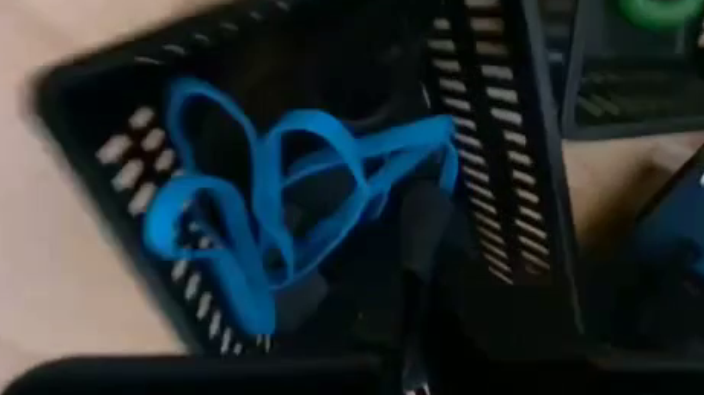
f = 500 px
| the spot at pixel <617, 261> observed depth | 206 mm. |
| Distance (the spot at pixel <35, 224>, the spot at pixel <617, 261>) | 217 mm. |
| dist the spot at pixel <631, 235> to the spot at pixel <677, 46> | 79 mm. |
